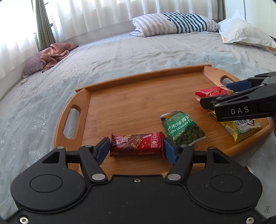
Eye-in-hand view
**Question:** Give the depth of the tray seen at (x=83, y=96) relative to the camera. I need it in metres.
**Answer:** around 0.271 metres

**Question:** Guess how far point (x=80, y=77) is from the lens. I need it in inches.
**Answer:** around 14.6 inches

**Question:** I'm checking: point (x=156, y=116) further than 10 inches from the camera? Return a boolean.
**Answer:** false

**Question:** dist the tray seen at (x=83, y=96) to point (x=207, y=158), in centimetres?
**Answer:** around 26.8 centimetres

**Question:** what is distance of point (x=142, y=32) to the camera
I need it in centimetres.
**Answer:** around 90.4 centimetres

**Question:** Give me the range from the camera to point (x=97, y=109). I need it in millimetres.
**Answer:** around 249 millimetres

